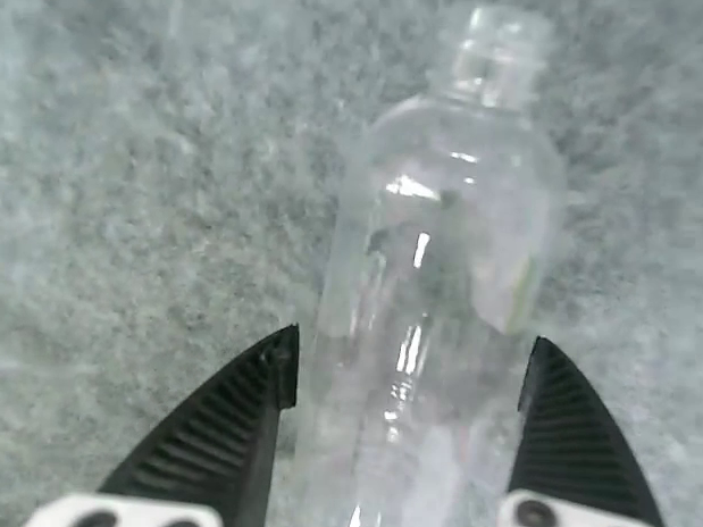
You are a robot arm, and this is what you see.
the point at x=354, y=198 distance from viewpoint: 11.8 cm
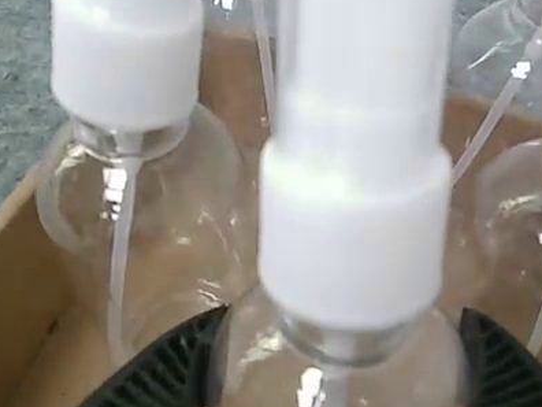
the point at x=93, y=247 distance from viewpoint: 12.3 cm
